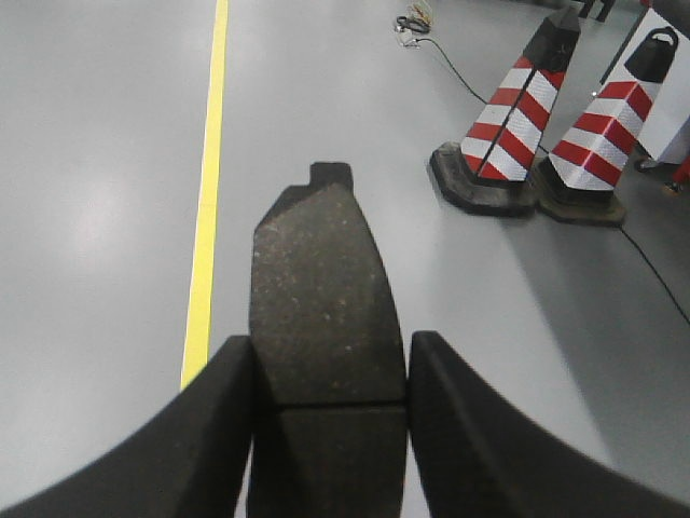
The distance from the camera to the spot at x=539, y=136 is 1.78 metres.
The camera is separated from the spot at x=297, y=116 by 2.09 metres.
The camera's distance to the spot at x=83, y=81 is greater than its distance to the spot at x=166, y=282 by 0.60 metres.
distance from the spot at x=297, y=116 to the spot at x=539, y=136 is roughly 0.90 metres
Between the spot at x=357, y=39 and the spot at x=33, y=195, the nearer to the camera turns out to be the spot at x=33, y=195.
Measured from the camera, the spot at x=453, y=65 is 2.73 metres away.
Straight-line distance, the spot at x=33, y=195 to the spot at x=357, y=39: 1.78 metres.
